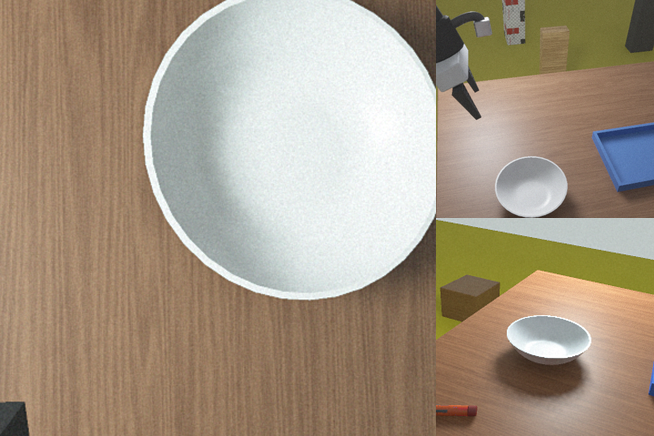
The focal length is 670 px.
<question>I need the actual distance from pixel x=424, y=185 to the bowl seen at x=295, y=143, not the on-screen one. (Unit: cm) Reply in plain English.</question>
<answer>Just about 6.9 cm.</answer>
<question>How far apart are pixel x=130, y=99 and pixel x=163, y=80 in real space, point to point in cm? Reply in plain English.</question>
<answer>3.9 cm or so.</answer>
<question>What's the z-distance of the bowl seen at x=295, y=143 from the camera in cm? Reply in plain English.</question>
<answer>Looks like 34.4 cm.</answer>
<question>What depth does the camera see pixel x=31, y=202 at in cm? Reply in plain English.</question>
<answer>Looks like 32.6 cm.</answer>
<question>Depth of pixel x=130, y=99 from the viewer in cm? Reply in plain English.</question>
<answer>Looks like 33.7 cm.</answer>
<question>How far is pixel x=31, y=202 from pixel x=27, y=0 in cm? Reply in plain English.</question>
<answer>Best guess: 9.8 cm.</answer>
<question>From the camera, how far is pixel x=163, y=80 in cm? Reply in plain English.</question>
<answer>It's roughly 30.2 cm from the lens.</answer>
